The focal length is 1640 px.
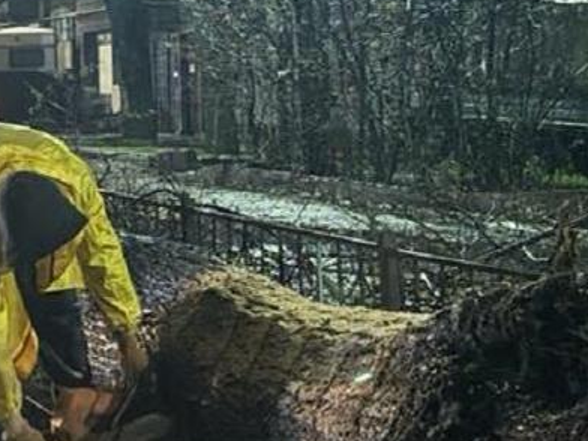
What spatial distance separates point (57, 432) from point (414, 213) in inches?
139

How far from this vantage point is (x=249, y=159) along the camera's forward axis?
60.4 ft

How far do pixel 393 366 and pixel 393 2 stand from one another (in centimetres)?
1075

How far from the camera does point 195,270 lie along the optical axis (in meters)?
7.80

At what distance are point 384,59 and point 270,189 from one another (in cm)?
163

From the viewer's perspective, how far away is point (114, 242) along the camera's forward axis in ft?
19.9

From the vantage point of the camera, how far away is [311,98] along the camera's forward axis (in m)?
16.3

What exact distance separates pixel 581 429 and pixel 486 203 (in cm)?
543

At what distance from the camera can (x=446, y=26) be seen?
14901mm

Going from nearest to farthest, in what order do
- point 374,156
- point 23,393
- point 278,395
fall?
point 278,395, point 23,393, point 374,156

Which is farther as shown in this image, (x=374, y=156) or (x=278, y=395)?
(x=374, y=156)

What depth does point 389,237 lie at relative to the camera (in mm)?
6990

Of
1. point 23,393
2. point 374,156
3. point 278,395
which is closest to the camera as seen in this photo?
point 278,395

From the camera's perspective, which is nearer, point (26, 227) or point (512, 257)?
point (26, 227)

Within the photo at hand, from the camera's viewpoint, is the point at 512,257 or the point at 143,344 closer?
the point at 143,344

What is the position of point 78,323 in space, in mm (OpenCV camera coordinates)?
(-810, 386, 6193)

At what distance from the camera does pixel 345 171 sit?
15868 millimetres

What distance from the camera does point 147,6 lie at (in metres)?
35.8

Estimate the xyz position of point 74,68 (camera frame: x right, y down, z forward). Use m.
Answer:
(-6.36, -4.41, 47.38)

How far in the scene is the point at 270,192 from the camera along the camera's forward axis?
1506cm

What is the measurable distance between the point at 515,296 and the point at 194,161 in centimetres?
1459

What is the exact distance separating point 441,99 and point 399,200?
4850 mm

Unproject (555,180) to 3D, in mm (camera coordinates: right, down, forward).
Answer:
(2431, -370, 15240)
